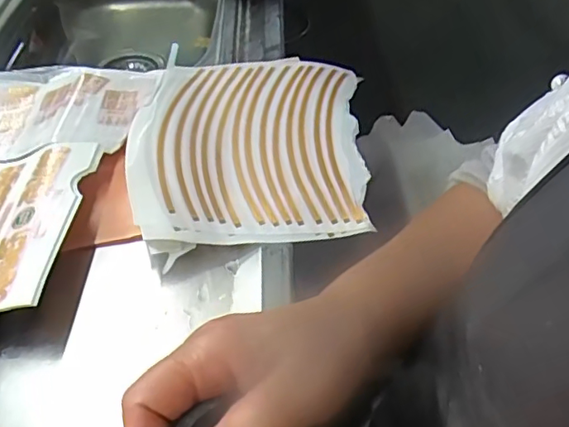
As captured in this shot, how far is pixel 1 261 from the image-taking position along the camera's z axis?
15.63 inches

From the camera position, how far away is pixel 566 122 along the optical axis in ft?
0.79

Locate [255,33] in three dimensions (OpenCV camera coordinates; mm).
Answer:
(-35, -219, 679)

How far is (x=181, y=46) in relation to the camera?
74.8cm

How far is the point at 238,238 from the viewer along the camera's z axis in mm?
424

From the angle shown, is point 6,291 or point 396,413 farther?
point 6,291

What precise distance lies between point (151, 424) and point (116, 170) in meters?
0.34

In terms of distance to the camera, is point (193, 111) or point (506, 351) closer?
point (506, 351)

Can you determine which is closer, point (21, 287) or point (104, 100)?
point (21, 287)

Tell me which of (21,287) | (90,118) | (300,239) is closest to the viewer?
(21,287)

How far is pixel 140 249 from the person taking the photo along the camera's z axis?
445mm

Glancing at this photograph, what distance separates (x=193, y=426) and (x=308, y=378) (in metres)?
0.05

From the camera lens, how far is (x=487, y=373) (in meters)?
0.20

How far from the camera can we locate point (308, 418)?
0.20m

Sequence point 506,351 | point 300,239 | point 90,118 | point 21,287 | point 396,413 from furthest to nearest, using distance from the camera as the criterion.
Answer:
point 90,118 → point 300,239 → point 21,287 → point 396,413 → point 506,351

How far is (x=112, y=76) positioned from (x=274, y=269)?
31.5 centimetres

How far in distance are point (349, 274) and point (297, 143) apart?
219mm

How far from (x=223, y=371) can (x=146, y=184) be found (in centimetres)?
27.8

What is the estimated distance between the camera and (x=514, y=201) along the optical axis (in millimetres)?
322

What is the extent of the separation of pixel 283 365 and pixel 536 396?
87 millimetres

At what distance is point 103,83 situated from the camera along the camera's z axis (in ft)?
1.89

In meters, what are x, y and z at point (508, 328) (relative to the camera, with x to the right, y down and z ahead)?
(0.081, 0.042, 0.203)

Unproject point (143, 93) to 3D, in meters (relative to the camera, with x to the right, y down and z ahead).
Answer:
(-0.145, -0.122, 0.563)
